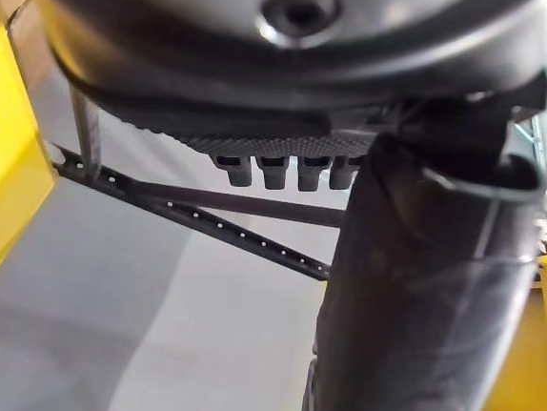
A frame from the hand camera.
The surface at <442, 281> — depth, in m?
~0.044 m.
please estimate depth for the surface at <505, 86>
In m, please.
~0.048 m.
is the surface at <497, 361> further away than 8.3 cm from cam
No.
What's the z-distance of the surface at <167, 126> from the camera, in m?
~0.060 m.
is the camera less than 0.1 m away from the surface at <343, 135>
Yes.
